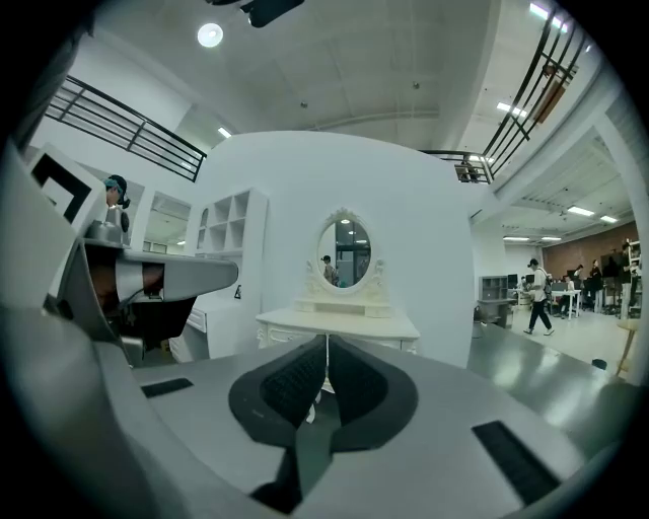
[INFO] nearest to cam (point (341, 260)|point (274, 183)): Point (341, 260).
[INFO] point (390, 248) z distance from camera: 112.1 cm.
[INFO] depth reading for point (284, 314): 100.8 cm.
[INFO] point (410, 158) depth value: 116.0 cm.
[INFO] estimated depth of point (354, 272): 121.7 cm.
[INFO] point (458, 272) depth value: 95.6 cm.
